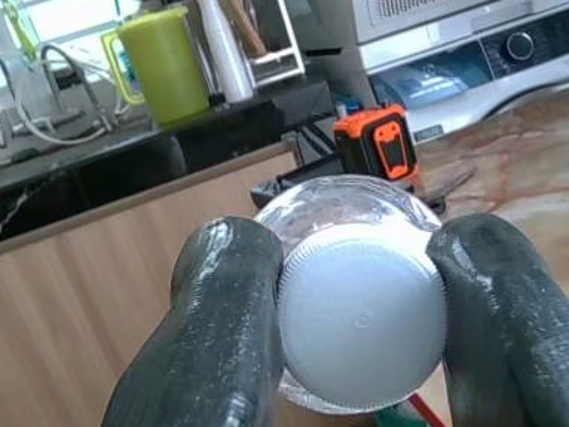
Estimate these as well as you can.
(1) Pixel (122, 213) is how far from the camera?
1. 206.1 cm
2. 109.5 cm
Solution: 2
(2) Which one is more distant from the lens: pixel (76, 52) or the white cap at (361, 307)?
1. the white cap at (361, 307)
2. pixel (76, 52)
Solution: 2
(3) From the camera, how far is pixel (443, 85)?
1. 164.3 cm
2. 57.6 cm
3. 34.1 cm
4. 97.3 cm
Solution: 4
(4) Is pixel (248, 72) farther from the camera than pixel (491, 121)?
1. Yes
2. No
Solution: 1
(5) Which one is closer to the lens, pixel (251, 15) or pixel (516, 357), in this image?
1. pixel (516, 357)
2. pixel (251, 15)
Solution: 1
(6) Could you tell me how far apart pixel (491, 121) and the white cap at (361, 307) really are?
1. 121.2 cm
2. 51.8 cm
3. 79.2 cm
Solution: 3
